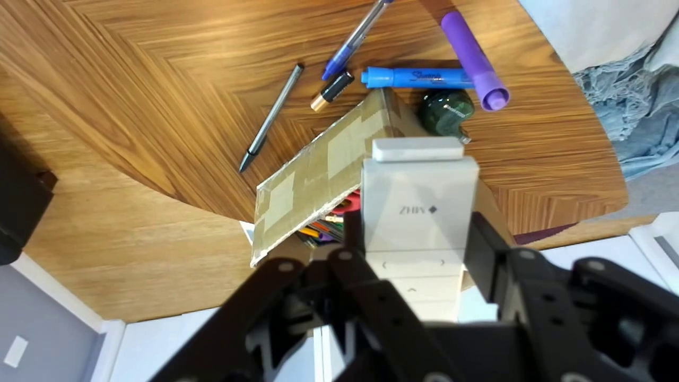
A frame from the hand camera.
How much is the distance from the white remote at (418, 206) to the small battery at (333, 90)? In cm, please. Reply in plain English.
The Euclidean distance from the white remote at (418, 206) to the small battery at (333, 90) measures 22.6 centimeters.
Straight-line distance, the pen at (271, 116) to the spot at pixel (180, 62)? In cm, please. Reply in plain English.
The actual distance between the pen at (271, 116) and the spot at pixel (180, 62) is close to 9.0 centimeters.
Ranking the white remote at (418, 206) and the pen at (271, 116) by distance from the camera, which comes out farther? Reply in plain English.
As for the white remote at (418, 206) and the pen at (271, 116), the farther away is the pen.
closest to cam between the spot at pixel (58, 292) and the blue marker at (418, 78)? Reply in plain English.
Of the two, the spot at pixel (58, 292) and the blue marker at (418, 78), the one nearest the camera is the blue marker at (418, 78).
